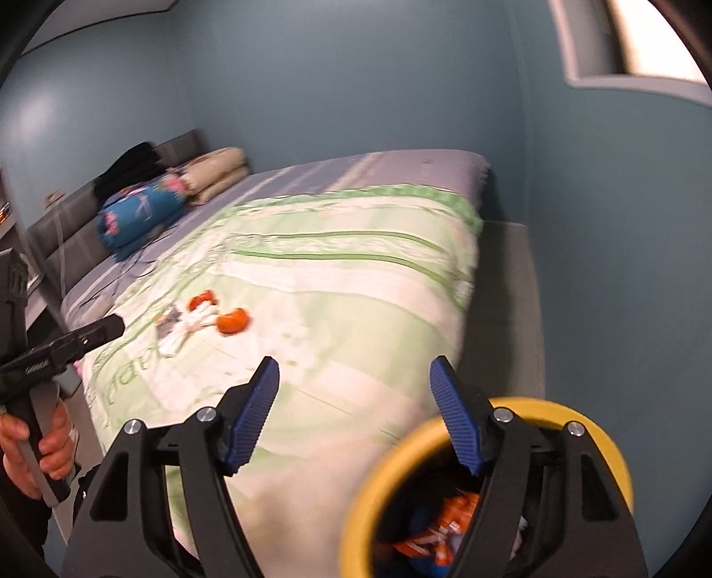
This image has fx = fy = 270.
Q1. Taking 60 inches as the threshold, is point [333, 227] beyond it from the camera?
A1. No.

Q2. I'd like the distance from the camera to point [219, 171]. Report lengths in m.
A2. Approximately 1.701 metres.

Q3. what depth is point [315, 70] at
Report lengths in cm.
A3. Around 131.9 centimetres.

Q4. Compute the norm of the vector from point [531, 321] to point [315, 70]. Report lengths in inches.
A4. I'd say 72.4 inches.

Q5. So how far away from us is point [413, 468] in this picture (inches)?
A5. 8.0 inches from the camera.

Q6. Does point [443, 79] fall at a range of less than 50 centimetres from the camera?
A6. No.

